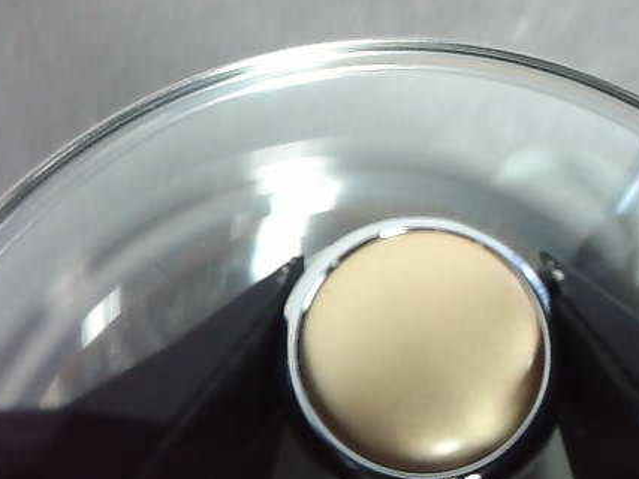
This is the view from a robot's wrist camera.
- the tan knob camera depth: 95 millimetres
- the tan knob_width: 34 millimetres
